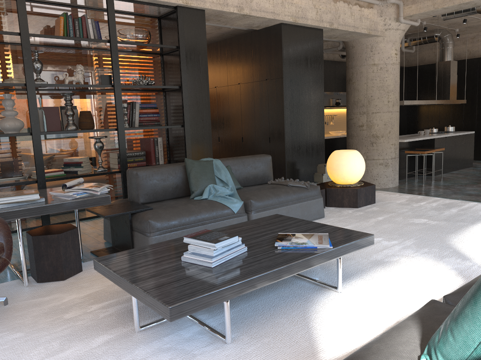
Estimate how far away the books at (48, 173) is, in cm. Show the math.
Opposite edges: (32, 176), (64, 172)
True span ~ 37.4 cm
Apparent span = sqrt((64 - 32)**2 + (176 - 172)**2) = 32 px
Focal length ~ 420 px
Distance = focal length * true span / apparent span = 420 * 37.4 / 32 = 490.9 cm
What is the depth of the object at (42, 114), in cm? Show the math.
Opposite edges: (39, 97), (44, 131)
True span ~ 39.9 cm
Apparent span = sqrt((44 - 39)**2 + (131 - 97)**2) = 34 px
Distance = focal length * true span / apparent span = 420 * 39.9 / 34 = 492.9 cm
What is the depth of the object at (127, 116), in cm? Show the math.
Opposite edges: (127, 102), (128, 127)
True span ~ 31.4 cm
Apparent span = sqrt((128 - 127)**2 + (127 - 102)**2) = 25 px
Distance = focal length * true span / apparent span = 420 * 31.4 / 25 = 527.5 cm
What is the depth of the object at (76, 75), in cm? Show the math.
Opposite edges: (62, 75), (83, 75)
True span ~ 25.4 cm
Apparent span = 83 - 62 = 21 px
Distance = focal length * true span / apparent span = 420 * 25.4 / 21 = 508.0 cm
